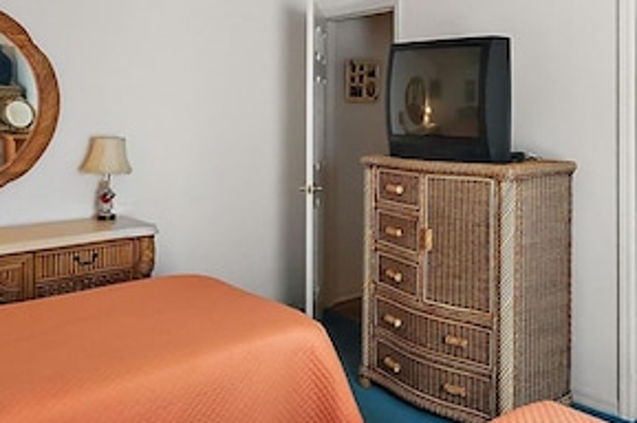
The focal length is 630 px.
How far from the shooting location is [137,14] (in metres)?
3.73

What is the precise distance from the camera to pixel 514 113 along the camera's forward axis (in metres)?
3.00

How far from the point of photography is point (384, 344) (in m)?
3.24

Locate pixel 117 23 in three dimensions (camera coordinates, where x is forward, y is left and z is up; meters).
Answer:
(3.68, 1.09, 1.07)

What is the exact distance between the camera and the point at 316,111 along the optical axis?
3765 millimetres

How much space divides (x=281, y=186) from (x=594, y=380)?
2.33m

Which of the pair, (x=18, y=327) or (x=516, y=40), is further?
(x=516, y=40)

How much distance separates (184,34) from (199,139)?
25.3 inches

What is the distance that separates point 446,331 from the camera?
9.37ft

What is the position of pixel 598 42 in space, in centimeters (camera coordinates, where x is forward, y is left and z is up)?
(260, -125, 75)

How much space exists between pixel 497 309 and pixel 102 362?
1.47 meters

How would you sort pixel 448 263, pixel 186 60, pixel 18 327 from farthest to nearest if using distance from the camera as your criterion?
pixel 186 60
pixel 448 263
pixel 18 327

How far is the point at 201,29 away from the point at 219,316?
7.22 ft

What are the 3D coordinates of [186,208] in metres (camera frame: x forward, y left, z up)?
(4.05, 0.76, 0.04)

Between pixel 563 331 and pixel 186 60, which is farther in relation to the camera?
pixel 186 60

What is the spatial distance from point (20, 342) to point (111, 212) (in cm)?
156

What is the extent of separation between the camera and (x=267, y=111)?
4265 mm

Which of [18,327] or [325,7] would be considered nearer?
[18,327]

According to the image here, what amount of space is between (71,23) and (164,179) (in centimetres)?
99

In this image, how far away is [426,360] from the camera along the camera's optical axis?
117 inches

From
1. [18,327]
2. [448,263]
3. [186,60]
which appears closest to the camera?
[18,327]

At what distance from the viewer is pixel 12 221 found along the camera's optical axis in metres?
3.57

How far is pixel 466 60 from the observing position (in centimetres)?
276
